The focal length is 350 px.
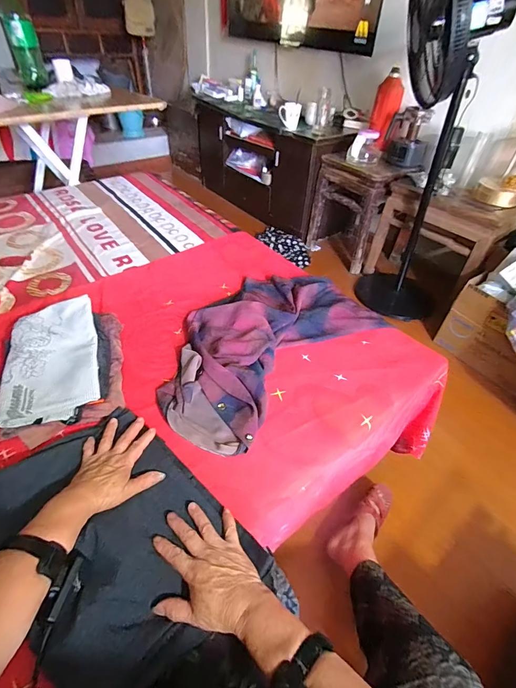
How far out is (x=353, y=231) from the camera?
6.669 ft

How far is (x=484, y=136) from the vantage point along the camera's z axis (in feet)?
5.519

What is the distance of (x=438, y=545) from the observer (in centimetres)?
98.0

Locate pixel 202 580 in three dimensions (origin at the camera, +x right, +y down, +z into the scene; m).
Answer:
(-0.070, 0.298, 0.437)

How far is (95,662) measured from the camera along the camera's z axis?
15.42 inches

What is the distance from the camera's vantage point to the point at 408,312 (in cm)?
184.0

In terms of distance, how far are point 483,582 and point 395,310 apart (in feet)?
4.200

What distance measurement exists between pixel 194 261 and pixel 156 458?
2.226 ft

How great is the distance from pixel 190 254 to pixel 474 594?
121.8 centimetres

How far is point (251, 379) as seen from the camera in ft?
2.298

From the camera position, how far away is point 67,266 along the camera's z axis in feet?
3.399

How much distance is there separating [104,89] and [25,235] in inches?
39.52

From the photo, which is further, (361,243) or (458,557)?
(361,243)

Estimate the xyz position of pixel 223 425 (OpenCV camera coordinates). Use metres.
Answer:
(-0.063, 0.147, 0.634)

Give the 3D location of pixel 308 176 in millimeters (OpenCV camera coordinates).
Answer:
(308, -1012, 2154)

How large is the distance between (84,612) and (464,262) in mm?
1815

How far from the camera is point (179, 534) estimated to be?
1.606 ft

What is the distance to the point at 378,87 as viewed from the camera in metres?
1.914

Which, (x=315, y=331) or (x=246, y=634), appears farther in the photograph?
(x=315, y=331)

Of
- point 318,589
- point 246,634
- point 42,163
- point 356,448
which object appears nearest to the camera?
point 246,634

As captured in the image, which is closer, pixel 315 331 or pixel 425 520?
pixel 315 331

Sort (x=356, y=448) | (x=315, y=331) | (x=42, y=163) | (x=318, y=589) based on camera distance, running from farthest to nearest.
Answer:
(x=42, y=163)
(x=318, y=589)
(x=315, y=331)
(x=356, y=448)

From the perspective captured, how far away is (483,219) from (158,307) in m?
1.521
